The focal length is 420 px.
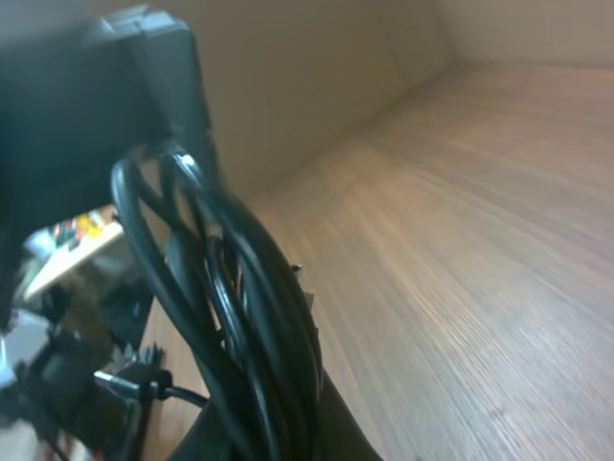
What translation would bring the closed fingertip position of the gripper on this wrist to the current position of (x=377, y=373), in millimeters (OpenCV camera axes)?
(70, 95, 288)

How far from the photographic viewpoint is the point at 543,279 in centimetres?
36.1

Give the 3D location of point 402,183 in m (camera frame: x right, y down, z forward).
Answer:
(0.138, -0.068, 0.617)

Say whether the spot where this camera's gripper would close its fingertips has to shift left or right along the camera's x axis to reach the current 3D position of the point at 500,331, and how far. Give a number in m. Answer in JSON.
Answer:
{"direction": "right", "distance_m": 0.164}

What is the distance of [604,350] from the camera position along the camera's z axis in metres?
0.292

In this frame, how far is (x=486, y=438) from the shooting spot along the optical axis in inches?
11.42

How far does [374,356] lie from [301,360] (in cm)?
34.7

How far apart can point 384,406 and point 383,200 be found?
32.6 cm

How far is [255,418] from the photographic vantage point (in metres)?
0.070

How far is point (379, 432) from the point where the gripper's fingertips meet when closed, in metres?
0.282

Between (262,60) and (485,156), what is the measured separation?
50.6cm

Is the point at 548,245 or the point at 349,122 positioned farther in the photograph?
the point at 349,122

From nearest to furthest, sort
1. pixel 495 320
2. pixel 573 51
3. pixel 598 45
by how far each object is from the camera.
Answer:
pixel 495 320, pixel 598 45, pixel 573 51

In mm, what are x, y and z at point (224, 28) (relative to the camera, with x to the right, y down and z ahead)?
(-164, -400, 810)

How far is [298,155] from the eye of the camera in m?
0.941

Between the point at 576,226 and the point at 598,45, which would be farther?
the point at 598,45

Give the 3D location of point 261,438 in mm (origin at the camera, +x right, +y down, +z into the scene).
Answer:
(-8, 35, 70)

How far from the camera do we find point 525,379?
0.307 metres

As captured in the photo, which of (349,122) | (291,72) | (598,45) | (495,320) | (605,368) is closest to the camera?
(605,368)

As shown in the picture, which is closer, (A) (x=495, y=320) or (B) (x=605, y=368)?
(B) (x=605, y=368)

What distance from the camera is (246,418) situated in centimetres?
6.8

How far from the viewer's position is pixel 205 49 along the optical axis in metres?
0.819

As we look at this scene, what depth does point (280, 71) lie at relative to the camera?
86.1cm

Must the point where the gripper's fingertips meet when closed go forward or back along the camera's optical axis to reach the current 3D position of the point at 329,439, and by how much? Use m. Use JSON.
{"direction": "back", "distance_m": 0.034}

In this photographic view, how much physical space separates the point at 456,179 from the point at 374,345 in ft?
0.837

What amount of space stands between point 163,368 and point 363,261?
34.4 centimetres

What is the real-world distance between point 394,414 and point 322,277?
0.756 ft
